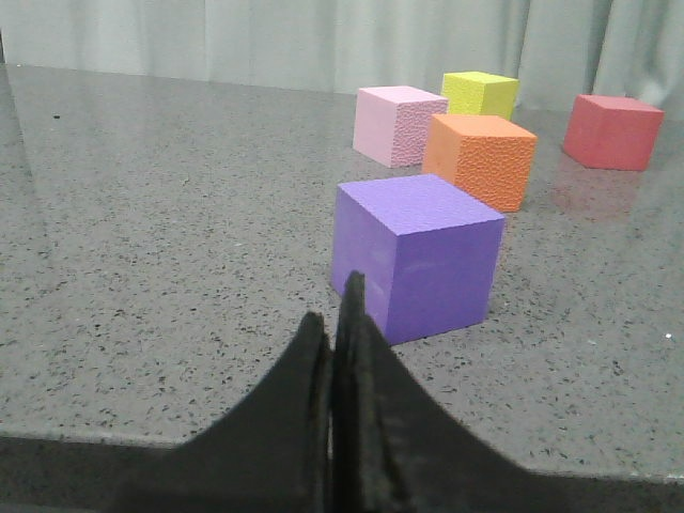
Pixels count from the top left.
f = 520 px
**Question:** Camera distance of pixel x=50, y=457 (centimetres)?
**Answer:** 19 centimetres.

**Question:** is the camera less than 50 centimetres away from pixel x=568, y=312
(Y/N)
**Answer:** Y.

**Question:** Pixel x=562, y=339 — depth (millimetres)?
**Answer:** 258 millimetres.

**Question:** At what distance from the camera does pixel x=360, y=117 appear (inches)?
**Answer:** 19 inches.

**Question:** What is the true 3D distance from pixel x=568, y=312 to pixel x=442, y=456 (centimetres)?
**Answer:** 24 centimetres.

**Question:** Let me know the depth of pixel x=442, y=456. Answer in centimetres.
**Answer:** 7 centimetres.

